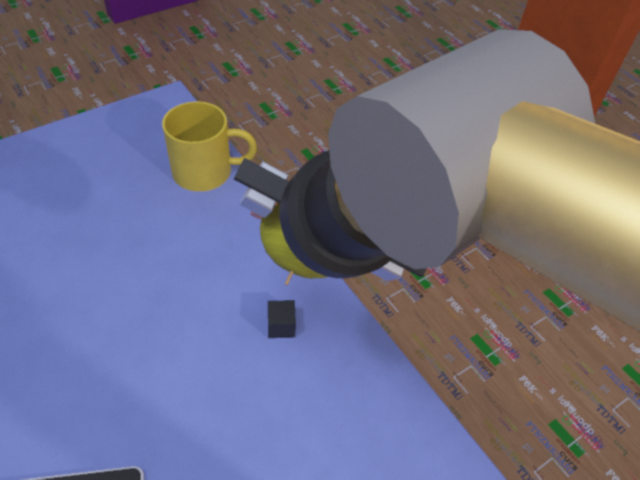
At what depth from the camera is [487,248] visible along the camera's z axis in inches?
65.78

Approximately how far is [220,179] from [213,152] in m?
0.053

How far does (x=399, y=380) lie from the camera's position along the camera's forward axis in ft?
2.123

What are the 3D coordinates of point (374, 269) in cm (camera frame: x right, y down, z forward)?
(3.1, 1.7, 34.7)

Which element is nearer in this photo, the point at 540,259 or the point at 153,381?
the point at 540,259

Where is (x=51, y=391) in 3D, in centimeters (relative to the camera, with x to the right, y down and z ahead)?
(-27.5, 15.5, 61.8)

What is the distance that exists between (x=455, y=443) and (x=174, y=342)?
12.36 inches

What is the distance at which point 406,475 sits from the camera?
58.5 cm

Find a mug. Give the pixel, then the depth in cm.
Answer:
[204,156], 75.6 cm

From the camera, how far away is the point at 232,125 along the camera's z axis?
1.933 meters

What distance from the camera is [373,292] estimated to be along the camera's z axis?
1.559 m

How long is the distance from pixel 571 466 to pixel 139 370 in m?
1.049

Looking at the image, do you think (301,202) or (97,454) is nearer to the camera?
(301,202)

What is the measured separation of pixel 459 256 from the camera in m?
1.648

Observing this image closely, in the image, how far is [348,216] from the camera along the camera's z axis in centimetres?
29.1

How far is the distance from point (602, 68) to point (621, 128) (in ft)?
2.349

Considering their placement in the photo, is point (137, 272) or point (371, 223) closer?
point (371, 223)

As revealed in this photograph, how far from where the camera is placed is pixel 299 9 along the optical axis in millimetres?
2382
